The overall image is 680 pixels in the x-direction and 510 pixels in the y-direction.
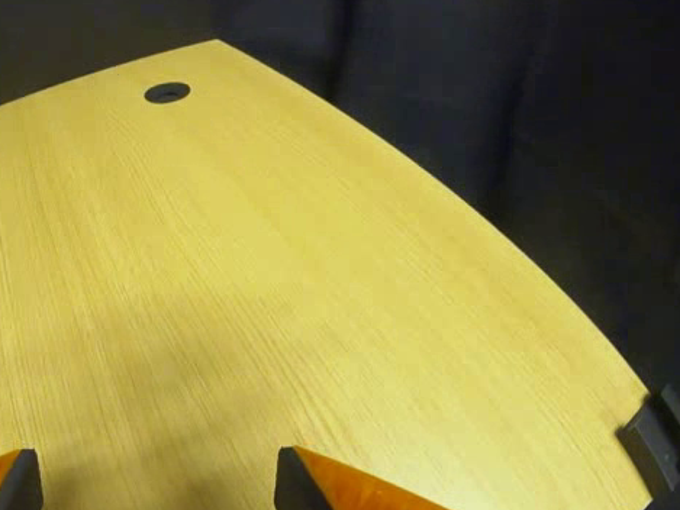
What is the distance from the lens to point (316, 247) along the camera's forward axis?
12.62 inches

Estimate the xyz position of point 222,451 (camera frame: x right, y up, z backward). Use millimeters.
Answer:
(-53, -116, -216)

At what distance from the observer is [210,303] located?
279 millimetres

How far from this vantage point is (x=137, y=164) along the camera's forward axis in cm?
37.0

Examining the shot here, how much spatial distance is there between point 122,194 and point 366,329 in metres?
0.227

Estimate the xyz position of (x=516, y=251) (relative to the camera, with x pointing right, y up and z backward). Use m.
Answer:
(0.138, 0.003, -0.336)

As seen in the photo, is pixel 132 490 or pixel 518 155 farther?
pixel 518 155

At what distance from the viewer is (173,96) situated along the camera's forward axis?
1.506 ft

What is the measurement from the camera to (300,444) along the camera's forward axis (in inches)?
8.86

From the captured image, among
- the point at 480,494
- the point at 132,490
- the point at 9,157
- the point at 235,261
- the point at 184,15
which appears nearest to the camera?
the point at 132,490

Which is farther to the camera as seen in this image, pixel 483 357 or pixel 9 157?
pixel 9 157

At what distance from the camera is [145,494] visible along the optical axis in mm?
191

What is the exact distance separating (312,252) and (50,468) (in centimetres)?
22.5

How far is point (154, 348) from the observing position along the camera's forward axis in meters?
0.252

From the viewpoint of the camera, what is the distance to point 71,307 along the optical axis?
0.856 feet

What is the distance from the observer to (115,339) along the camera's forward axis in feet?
0.823

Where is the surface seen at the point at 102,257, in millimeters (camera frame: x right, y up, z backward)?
(-166, -2, -294)

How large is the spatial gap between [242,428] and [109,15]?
53.9 cm

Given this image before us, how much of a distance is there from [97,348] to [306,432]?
0.449ft

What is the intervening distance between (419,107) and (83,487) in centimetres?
66.0

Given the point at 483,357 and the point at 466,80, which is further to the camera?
the point at 466,80

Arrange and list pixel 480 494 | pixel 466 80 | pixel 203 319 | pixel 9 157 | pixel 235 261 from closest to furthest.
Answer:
pixel 480 494
pixel 203 319
pixel 235 261
pixel 9 157
pixel 466 80

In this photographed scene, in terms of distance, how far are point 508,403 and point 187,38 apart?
60.3cm
